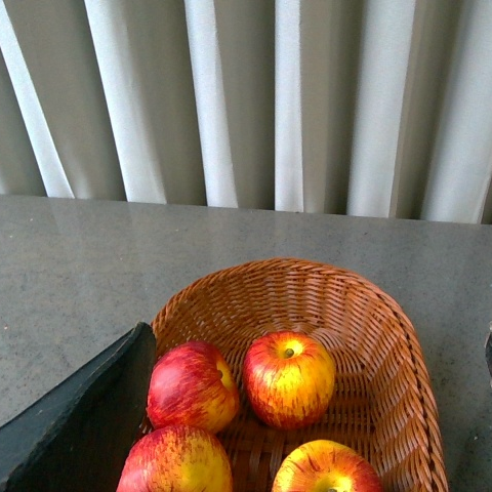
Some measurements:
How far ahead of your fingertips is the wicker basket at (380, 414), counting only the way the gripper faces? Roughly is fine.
0.14 metres.
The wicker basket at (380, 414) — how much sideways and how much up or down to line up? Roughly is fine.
0.07 metres right, 0.20 metres down.
